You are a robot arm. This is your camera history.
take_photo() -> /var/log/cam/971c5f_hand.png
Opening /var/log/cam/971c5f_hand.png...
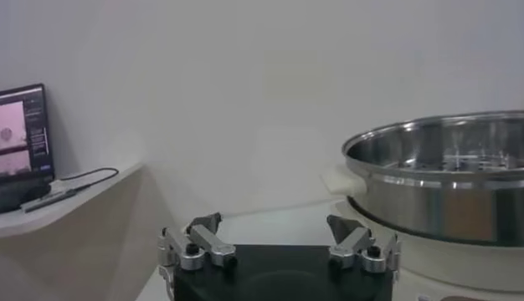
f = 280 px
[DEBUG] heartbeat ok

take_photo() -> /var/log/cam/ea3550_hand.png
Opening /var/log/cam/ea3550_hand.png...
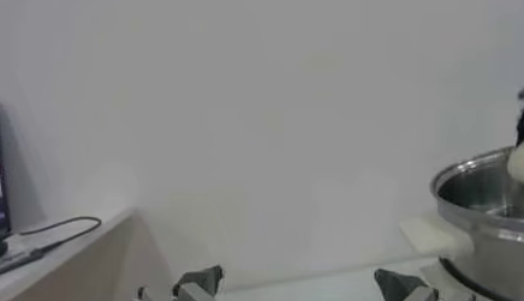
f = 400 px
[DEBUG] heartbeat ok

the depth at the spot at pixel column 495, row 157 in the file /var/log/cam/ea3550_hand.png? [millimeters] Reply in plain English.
The spot at pixel column 495, row 157 in the file /var/log/cam/ea3550_hand.png sits about 463 millimetres away.
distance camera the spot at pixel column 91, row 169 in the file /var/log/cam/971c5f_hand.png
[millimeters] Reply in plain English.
Around 777 millimetres.
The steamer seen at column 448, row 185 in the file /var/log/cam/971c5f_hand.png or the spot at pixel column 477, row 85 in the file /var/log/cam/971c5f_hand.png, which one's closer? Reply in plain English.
Closer: the steamer seen at column 448, row 185 in the file /var/log/cam/971c5f_hand.png
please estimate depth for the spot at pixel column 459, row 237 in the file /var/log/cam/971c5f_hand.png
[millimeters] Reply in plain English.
267 millimetres from the camera.
